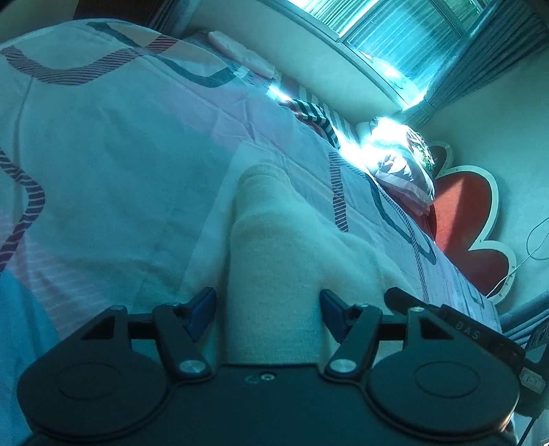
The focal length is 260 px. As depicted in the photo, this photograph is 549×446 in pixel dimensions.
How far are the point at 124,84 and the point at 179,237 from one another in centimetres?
17.7

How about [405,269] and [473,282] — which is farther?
[473,282]

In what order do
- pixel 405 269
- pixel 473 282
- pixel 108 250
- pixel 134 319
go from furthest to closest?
pixel 473 282
pixel 405 269
pixel 108 250
pixel 134 319

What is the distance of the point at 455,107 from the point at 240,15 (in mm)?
1807

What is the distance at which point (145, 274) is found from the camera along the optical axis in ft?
0.437

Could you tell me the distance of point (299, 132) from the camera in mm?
385

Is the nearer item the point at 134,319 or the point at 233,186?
the point at 134,319

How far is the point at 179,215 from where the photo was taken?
0.556ft

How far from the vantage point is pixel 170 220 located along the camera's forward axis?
0.163 metres

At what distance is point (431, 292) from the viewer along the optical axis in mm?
406

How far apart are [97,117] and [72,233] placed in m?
0.108

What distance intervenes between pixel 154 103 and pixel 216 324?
0.209 m

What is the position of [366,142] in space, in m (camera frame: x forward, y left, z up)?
(1.535, -0.648, 0.594)

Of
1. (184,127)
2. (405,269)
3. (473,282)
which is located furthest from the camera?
(473,282)

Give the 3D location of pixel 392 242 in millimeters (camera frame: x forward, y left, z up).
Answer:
(387, -203, -15)

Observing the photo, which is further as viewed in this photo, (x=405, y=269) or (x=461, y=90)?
(x=461, y=90)

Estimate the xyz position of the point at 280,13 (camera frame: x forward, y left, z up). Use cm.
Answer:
(124.3, -7.9, 147.3)

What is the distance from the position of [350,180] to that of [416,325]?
359 mm

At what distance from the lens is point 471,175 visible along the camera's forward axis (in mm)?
1340

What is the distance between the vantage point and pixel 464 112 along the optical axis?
150.4 centimetres

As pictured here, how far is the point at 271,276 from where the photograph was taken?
0.136 m

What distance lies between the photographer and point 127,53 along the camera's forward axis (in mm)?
218
